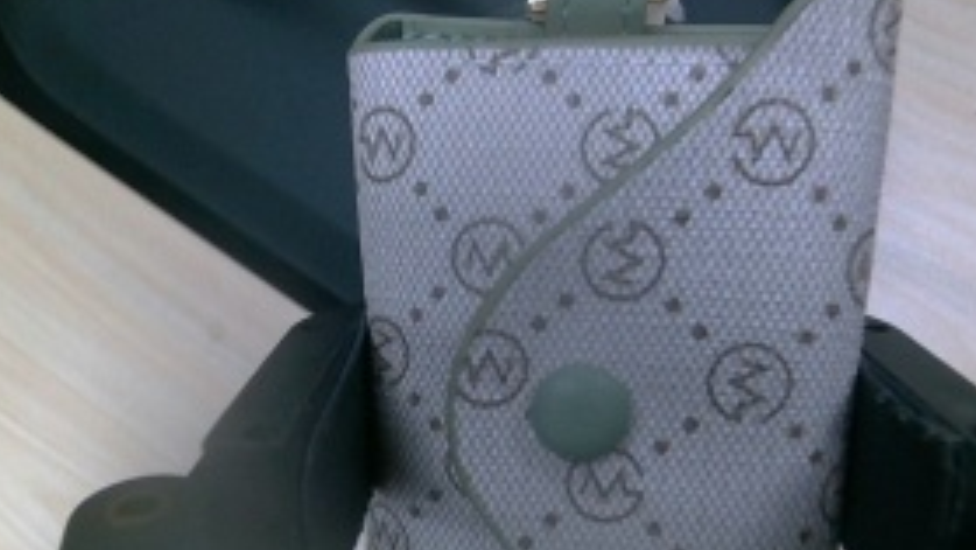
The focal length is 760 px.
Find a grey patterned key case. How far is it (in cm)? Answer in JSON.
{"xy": [617, 187], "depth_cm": 7.2}
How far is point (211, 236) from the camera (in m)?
0.236
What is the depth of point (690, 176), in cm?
7.1
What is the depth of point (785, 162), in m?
0.070
